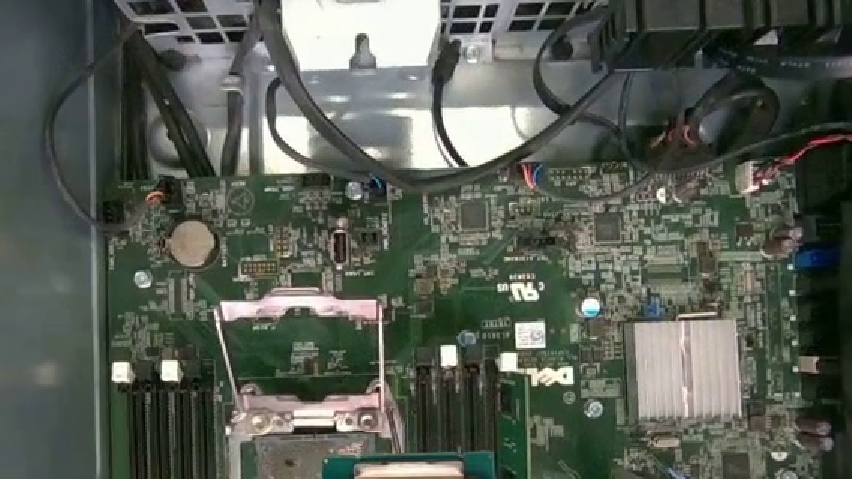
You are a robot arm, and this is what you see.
| the finned silver heatsink grip opening (centimetres) | 4.6 |
| straight-line distance the finned silver heatsink at (683, 371) to the cpu cover at (263, 308) (centimetres) | 17.9 |
| depth at the finned silver heatsink (centimetres) | 24.7 |
